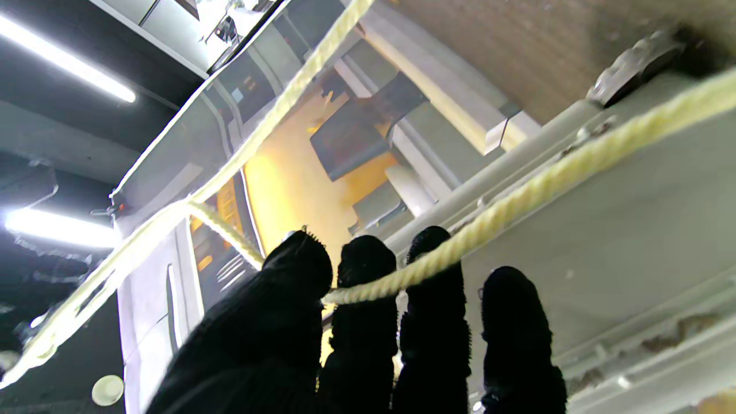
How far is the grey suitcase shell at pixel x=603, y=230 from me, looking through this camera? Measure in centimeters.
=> The grey suitcase shell at pixel x=603, y=230 sits about 19.9 cm away.
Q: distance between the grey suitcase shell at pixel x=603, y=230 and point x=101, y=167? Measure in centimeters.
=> Somewhere around 389.5 cm.
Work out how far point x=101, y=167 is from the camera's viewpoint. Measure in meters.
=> Estimated at 3.015 m.
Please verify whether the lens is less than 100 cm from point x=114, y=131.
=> no
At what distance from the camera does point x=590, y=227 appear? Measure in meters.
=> 0.202 m or so.
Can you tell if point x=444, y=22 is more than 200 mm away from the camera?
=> yes
